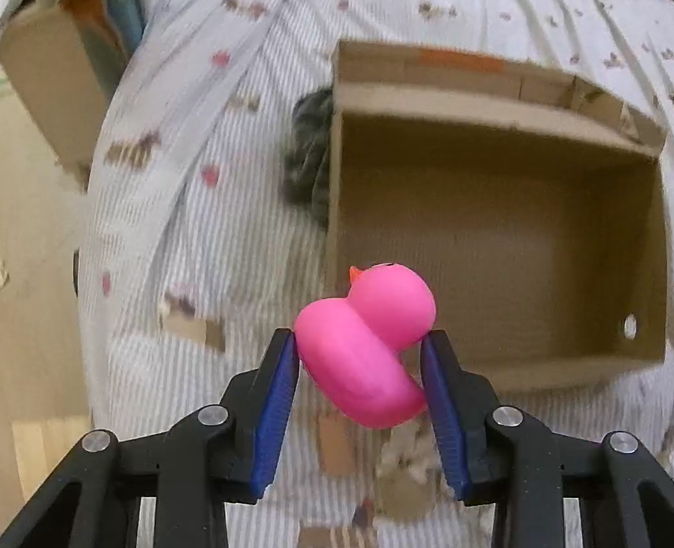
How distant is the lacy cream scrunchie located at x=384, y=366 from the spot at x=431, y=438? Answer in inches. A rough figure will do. Not in this picture.
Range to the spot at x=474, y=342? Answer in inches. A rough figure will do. 13
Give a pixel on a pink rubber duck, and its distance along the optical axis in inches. x=369, y=342, 4 in
